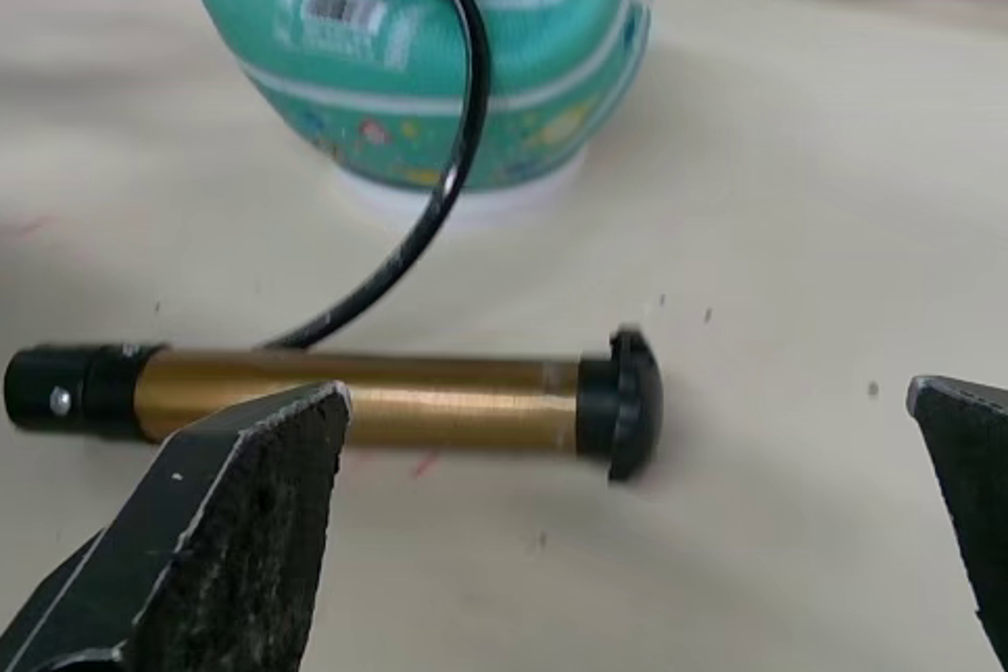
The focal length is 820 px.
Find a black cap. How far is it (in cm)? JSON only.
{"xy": [618, 428], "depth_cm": 22.0}
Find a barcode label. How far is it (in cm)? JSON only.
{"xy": [334, 5], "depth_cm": 27.3}
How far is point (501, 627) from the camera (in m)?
0.21
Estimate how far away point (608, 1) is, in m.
0.27
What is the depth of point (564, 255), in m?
0.32
